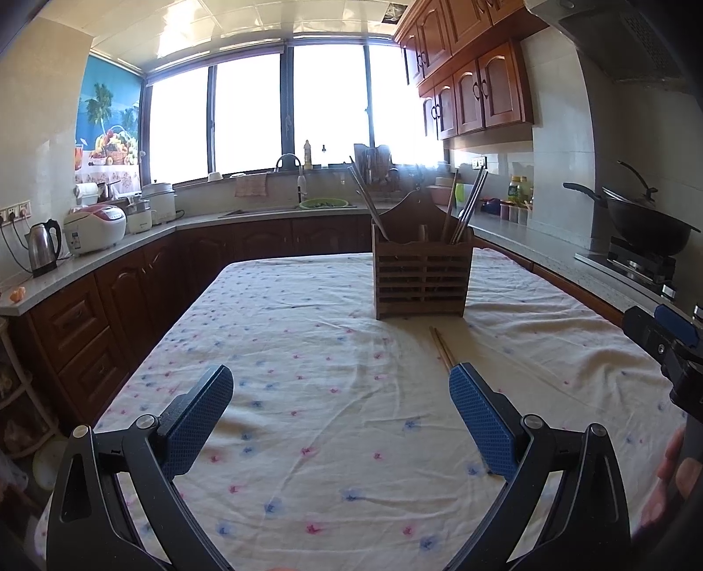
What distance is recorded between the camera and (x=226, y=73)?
1.626m

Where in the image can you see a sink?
(285, 209)

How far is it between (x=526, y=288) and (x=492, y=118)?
0.987 metres

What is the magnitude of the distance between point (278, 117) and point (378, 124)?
2.641 ft

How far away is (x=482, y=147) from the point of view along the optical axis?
1494 millimetres

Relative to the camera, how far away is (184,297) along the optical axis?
4.861 ft

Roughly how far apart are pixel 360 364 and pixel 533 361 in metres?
0.223

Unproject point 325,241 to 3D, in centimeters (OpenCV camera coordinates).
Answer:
(-6.9, -25.7, 147.9)

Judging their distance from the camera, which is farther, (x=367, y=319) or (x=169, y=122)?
(x=169, y=122)

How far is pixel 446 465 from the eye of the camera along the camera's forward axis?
16.7 centimetres

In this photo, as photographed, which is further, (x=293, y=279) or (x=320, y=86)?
(x=320, y=86)

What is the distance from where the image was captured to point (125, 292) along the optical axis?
36.08 inches

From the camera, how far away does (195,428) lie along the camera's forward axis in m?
0.073

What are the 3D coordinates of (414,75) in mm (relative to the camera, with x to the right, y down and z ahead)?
(552, -1537, 1452)

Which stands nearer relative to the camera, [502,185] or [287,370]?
[287,370]

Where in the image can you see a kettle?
(43,247)

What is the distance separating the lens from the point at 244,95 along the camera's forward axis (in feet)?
5.672

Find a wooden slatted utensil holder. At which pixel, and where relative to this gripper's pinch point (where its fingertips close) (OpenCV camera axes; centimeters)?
(423, 271), offset (12.0, -5.9, 24.1)

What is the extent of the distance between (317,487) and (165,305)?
4.684 ft

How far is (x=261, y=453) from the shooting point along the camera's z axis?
7.34 inches

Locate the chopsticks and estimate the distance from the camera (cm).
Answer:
(442, 347), 32.0 cm
